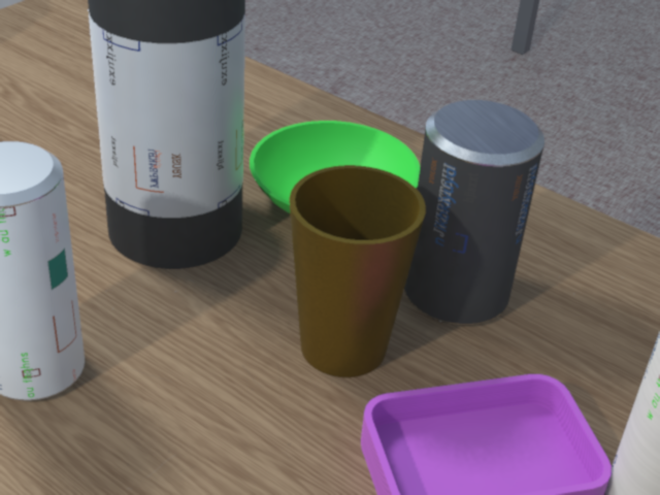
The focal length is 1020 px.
The point at x=255, y=173 nearer to the lens than the cup seen at x=351, y=271?
No

The point at x=40, y=170 nearer to the lens than the can seen at x=472, y=209?
Yes

Could you estimate how far the point at x=520, y=456 is from the camera? [centimetres] Round it.
I'd say 53 centimetres.

What is the depth value of the point at x=128, y=24? [centimetres] Round it.
About 54 centimetres from the camera.

I'd like to know the distance between the cup seen at x=351, y=271 and the point at x=416, y=456. [centimetres] Round it.
That's roughly 10 centimetres.

